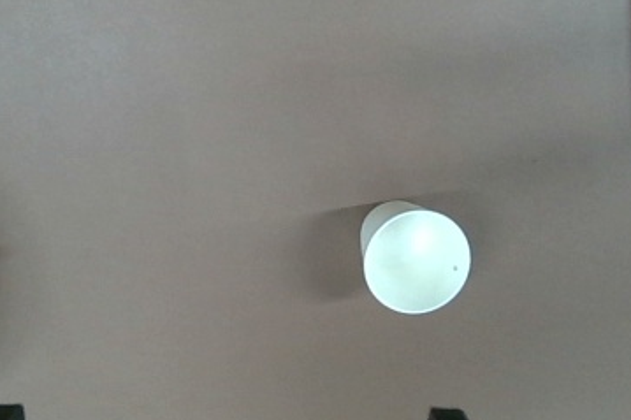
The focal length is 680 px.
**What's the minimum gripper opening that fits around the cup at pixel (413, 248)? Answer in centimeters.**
7.7cm

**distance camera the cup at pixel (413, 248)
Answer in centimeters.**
49.2cm

